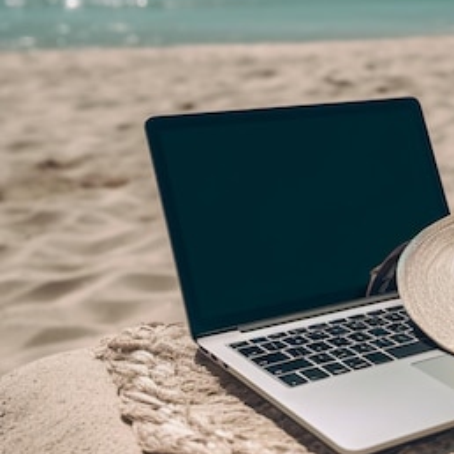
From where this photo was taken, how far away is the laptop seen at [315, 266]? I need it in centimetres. 152.5 cm
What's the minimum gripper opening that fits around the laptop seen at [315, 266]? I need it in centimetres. 29.1 cm
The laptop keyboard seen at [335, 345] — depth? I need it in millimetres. 1381 mm
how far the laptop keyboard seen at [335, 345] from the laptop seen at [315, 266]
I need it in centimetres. 15.9 cm
